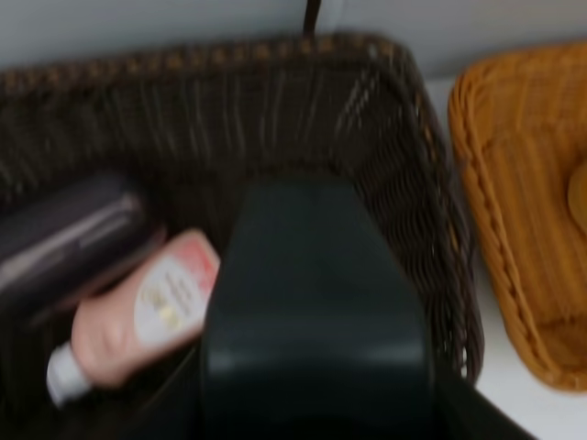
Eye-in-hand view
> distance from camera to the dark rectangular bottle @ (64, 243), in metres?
0.299 metres
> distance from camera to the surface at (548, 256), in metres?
0.374 metres
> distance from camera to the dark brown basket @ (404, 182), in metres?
0.318 metres
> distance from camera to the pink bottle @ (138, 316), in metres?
0.315 metres
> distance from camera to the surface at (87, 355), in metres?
0.310 metres
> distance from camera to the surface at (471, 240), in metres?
0.289 metres
